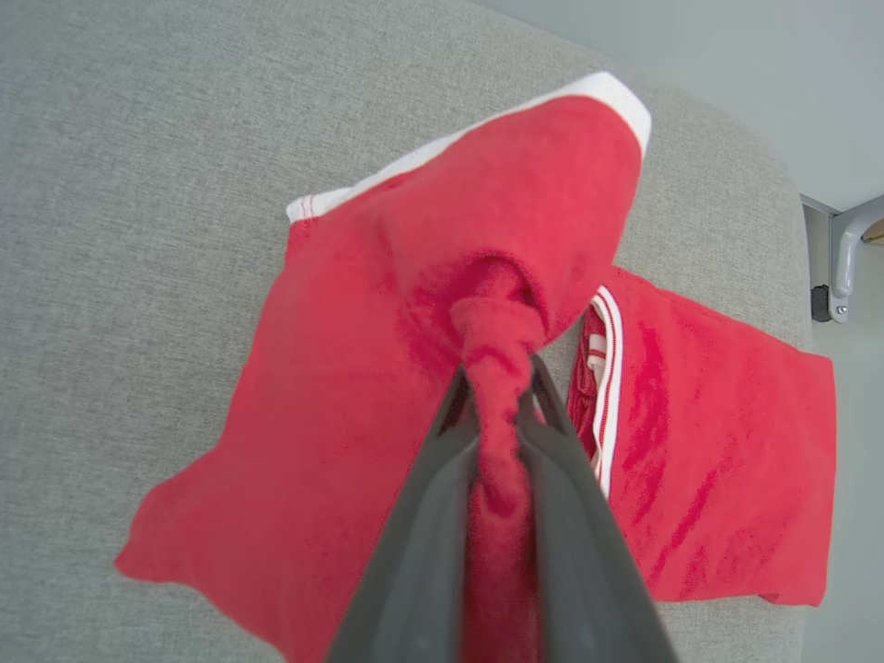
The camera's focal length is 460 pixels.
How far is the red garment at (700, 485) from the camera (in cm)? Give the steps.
True span ≈ 16.8 cm
Opposite edges: (697, 598), (705, 307)
Apparent span = √((705 − 697)² + (598 − 307)²) = 291 px
Depth = focal length × true span / apparent span = 460 × 16.8 / 291 = 26.6 cm
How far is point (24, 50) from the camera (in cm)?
19.5
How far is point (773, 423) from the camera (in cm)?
27.9
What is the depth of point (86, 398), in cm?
18.2
